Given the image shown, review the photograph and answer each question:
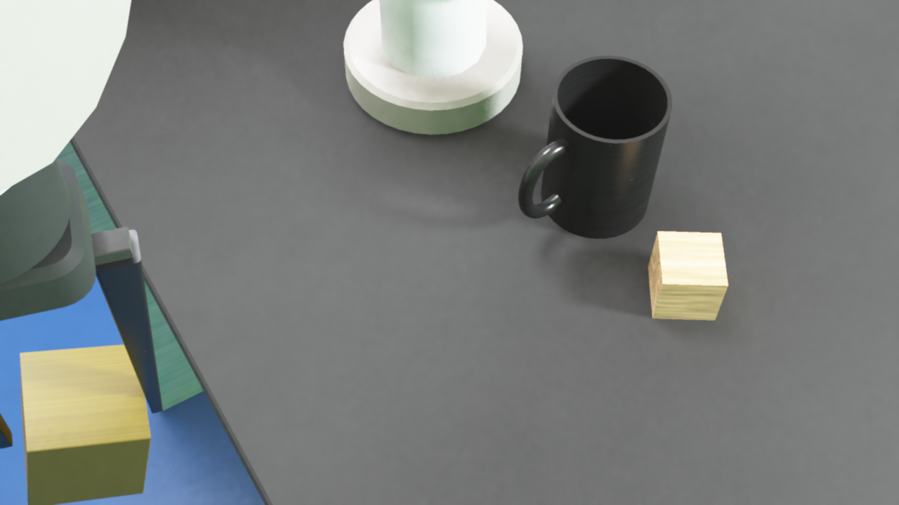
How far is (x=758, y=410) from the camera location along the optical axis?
2.402 ft

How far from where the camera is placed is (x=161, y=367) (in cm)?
149.4

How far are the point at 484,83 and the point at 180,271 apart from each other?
26.3 cm

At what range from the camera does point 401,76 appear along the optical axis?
85.4cm

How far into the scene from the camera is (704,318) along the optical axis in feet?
2.526

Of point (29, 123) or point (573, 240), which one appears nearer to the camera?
point (29, 123)

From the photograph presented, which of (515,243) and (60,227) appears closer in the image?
(60,227)

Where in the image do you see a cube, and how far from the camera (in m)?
(83, 425), 0.494 m

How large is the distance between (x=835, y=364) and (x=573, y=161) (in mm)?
221

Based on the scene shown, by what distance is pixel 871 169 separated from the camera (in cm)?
85.1

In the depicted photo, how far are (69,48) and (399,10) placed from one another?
50.8 cm

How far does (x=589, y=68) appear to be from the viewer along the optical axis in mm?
774

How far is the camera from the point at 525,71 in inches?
35.70

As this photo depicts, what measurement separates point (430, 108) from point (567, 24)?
0.171 m

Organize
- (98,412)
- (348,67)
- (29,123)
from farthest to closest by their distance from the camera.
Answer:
(348,67) → (98,412) → (29,123)

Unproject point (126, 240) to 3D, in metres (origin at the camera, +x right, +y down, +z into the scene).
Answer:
(-0.123, -0.004, 0.428)

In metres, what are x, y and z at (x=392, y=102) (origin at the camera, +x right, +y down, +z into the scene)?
(-0.043, -0.112, 0.843)

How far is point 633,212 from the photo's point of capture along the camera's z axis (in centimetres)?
79.7
